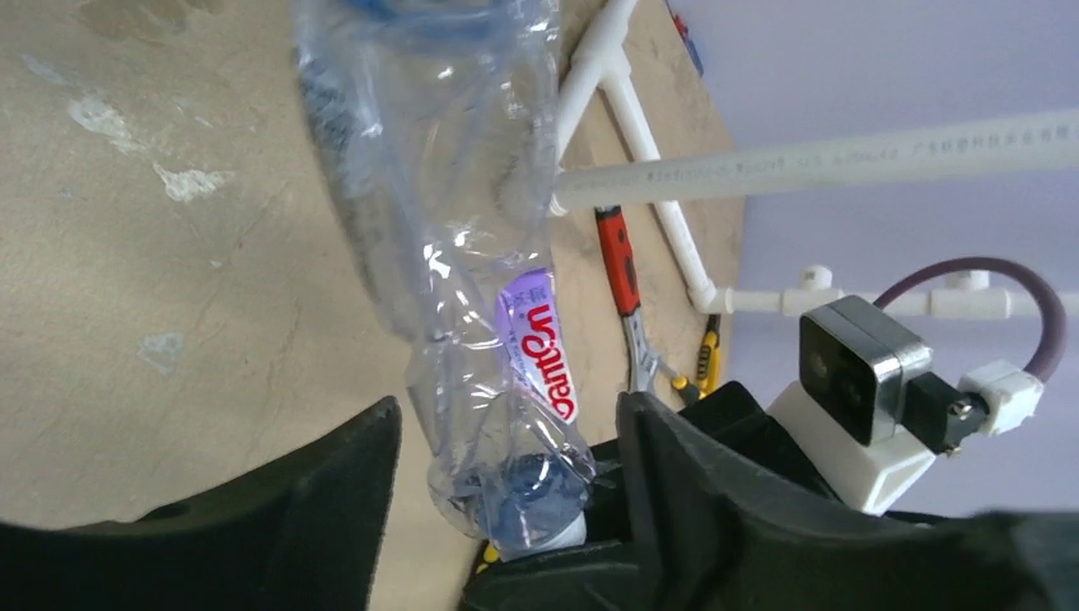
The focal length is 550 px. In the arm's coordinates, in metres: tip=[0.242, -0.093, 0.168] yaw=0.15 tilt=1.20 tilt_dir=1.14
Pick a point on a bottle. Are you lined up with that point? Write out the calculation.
Bottle: pixel (484, 293)
Spot straight below the gripper: (489, 396)
Gap right in the picture ≈ -0.005 m
Gap up in the picture ≈ 0.028 m
Picture right, in the arm's axes = (cos(yaw), sin(yaw)) = (cos(0.15), sin(0.15)) = (0.989, 0.149)
Picture up, in the arm's axes = (-sin(yaw), cos(yaw)) = (-0.149, 0.989)
Move = gap right * picture right + gap up * picture up = -0.005 * (0.989, 0.149) + 0.028 * (-0.149, 0.989) = (-0.009, 0.027) m
New position = tip + move = (0.242, -0.093) + (-0.009, 0.027) = (0.233, -0.066) m
Length of the move = sqrt((-0.009)^2 + 0.027^2) = 0.028 m
Lined up (within 0.02 m)? 0.028 >= 0.02, so no
